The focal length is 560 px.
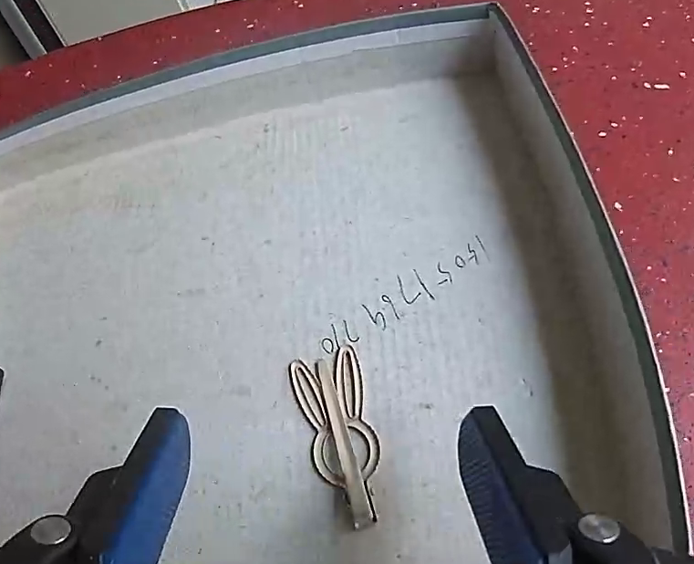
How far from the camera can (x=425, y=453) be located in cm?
15.6

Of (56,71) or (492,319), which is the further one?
(56,71)

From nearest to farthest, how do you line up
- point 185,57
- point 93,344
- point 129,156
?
point 93,344 < point 129,156 < point 185,57

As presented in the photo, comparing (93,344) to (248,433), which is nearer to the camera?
(248,433)

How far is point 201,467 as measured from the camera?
0.166m

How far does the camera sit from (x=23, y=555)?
0.064m

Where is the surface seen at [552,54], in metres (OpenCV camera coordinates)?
(0.097, -0.106, 0.236)

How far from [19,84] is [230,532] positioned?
0.345 m

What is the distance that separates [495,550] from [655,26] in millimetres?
267

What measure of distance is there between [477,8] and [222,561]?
223mm

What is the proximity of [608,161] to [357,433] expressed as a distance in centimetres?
14.1

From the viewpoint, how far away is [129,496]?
0.083 meters

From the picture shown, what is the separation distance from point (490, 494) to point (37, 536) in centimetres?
7.7

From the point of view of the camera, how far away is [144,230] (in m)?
0.223

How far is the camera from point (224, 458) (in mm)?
166

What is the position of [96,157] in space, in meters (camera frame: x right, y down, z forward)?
(-0.125, -0.062, 0.256)

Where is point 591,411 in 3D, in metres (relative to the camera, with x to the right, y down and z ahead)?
(0.072, 0.038, 0.151)

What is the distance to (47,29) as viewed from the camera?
0.872 metres

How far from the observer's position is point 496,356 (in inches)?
6.55

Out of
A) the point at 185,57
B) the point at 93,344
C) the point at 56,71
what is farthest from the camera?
the point at 56,71

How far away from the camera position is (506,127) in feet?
0.699

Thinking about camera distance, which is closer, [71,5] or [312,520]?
[312,520]

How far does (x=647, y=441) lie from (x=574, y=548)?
6.7 cm
